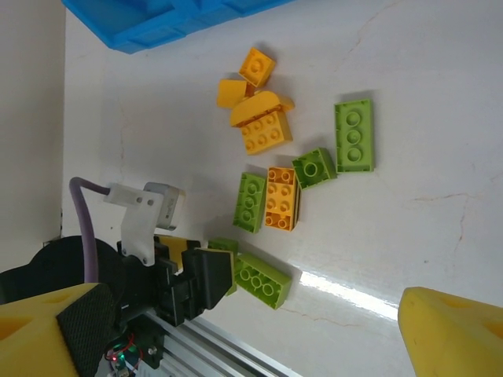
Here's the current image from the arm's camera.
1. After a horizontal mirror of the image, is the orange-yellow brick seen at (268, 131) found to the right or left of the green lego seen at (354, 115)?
Right.
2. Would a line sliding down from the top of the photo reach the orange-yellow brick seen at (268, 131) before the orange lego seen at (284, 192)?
Yes.
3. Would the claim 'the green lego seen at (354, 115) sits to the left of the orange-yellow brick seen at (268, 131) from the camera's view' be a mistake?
Yes.
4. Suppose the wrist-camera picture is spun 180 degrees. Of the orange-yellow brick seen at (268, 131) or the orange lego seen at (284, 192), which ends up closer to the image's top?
The orange lego.
